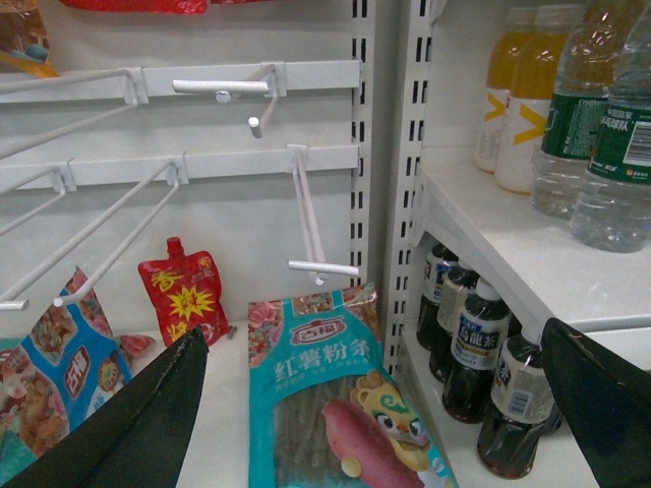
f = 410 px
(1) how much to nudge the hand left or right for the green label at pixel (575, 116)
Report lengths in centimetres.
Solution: 20.7 centimetres right
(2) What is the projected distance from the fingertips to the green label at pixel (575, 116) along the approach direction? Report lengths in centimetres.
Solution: 29.5 centimetres
